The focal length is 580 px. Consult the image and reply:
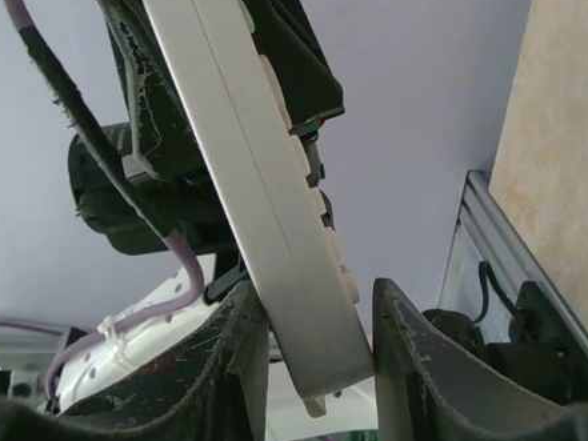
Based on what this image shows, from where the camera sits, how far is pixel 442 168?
2.310ft

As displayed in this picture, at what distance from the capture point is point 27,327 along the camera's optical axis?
0.811 meters

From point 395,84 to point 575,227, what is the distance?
0.270m

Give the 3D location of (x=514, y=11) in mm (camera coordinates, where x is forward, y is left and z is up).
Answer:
(603, -239, 227)

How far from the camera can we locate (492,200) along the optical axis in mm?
639

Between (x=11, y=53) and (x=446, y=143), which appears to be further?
(x=446, y=143)

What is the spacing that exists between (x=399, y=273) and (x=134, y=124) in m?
0.653

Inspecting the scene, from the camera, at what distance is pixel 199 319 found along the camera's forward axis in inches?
13.80

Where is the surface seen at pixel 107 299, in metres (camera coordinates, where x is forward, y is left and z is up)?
(0.790, 0.247, -0.104)

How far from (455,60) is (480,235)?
0.204m

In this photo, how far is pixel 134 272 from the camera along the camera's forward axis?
2.526 feet

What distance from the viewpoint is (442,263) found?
777mm

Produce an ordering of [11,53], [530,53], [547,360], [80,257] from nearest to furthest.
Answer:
1. [547,360]
2. [530,53]
3. [11,53]
4. [80,257]

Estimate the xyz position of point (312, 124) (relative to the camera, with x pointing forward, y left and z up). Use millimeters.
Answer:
(194, -7, 32)

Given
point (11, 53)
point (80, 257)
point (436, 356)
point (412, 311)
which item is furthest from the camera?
point (80, 257)

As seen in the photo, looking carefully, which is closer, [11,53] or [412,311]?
[412,311]

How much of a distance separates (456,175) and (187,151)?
0.581 metres

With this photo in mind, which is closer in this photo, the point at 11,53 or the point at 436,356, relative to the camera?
the point at 436,356

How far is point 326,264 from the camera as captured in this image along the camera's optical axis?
0.410 ft

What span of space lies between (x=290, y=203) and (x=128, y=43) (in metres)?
0.054

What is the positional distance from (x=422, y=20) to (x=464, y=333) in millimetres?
347

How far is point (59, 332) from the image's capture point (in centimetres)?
82.2

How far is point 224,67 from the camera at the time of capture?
0.123 metres
